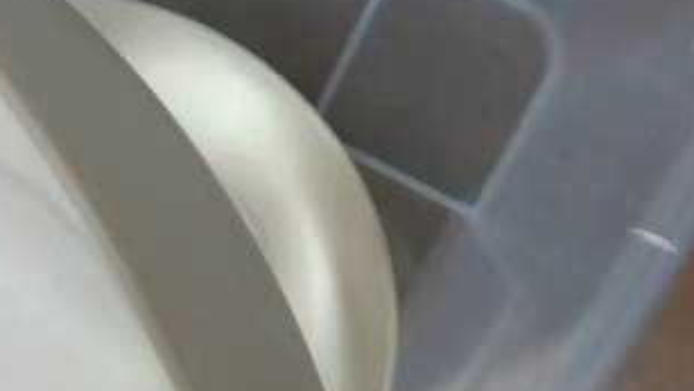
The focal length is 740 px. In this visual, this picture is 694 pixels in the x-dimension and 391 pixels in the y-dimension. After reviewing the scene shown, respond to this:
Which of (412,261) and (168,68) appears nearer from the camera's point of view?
(168,68)

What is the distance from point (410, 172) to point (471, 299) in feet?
0.18

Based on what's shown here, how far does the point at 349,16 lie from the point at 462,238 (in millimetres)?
93

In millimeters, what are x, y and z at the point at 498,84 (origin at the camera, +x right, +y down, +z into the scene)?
(56, -40, 274)

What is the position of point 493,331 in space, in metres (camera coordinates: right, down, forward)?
(0.057, 0.053, 0.282)

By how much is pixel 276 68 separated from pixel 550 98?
10.2cm

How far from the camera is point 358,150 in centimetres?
27.9

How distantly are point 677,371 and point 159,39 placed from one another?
0.22 m

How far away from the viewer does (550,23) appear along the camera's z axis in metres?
0.27

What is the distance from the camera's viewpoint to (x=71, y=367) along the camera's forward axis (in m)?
0.13

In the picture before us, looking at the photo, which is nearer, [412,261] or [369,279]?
[369,279]

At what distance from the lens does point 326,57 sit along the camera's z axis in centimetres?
27.7

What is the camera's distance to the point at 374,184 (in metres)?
0.28

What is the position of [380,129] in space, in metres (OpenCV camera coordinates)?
(0.013, -0.024, 0.278)

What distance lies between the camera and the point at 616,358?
0.28 m

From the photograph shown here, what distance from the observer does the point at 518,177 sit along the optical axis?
0.28 meters

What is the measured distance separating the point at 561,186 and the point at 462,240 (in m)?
0.04

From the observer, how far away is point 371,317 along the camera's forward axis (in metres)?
0.24

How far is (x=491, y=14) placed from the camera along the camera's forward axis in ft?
0.89

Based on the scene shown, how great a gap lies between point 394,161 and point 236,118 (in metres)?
0.07
